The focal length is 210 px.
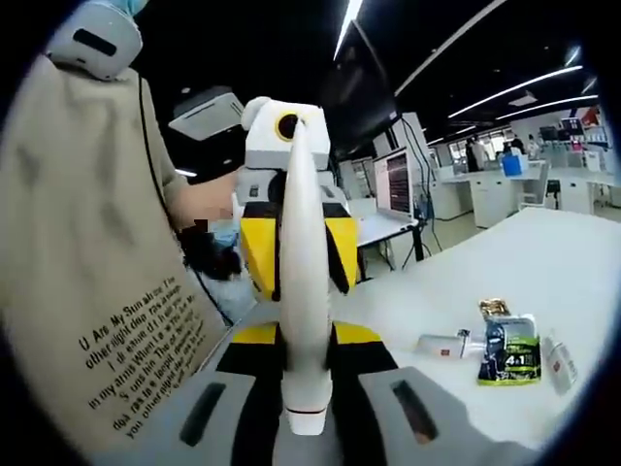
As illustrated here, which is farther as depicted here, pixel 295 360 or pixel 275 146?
pixel 275 146

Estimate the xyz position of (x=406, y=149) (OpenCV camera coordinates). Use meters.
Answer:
(0.305, -0.261, 0.548)

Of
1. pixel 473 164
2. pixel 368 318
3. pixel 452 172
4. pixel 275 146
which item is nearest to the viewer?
pixel 275 146

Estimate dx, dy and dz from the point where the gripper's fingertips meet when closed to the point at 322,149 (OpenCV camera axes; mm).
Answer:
(2, -131, 47)

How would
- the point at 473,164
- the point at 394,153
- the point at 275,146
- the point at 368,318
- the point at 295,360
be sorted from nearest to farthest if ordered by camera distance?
the point at 295,360
the point at 275,146
the point at 368,318
the point at 394,153
the point at 473,164

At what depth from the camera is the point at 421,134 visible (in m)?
3.886

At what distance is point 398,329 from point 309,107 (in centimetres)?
40.4

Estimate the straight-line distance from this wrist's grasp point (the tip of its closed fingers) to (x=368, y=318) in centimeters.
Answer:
35.0

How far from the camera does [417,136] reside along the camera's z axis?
389.7 centimetres

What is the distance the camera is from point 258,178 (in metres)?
0.166

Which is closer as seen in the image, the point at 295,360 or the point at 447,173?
the point at 295,360

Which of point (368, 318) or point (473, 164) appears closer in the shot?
point (368, 318)

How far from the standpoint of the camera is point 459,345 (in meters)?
0.214

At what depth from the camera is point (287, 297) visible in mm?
82

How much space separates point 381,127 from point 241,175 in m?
0.482

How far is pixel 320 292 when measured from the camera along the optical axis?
0.271 feet

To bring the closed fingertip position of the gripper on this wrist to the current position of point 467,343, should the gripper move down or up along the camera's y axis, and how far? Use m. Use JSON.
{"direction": "down", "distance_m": 0.114}

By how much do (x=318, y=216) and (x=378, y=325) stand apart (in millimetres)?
389

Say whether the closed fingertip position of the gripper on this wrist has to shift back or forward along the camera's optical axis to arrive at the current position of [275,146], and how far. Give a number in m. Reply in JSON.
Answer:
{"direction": "forward", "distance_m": 0.036}

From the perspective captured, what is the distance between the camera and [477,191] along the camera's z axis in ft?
6.885

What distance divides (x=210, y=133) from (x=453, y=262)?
3267mm

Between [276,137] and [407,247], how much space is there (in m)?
2.185

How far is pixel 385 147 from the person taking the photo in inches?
160.70

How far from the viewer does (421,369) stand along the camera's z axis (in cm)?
23.2

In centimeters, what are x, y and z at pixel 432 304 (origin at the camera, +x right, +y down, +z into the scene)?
(27.9, 16.0, 37.9)

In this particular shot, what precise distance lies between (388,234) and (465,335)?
0.386 metres

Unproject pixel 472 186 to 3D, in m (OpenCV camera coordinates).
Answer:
(2.366, -0.673, 2.196)
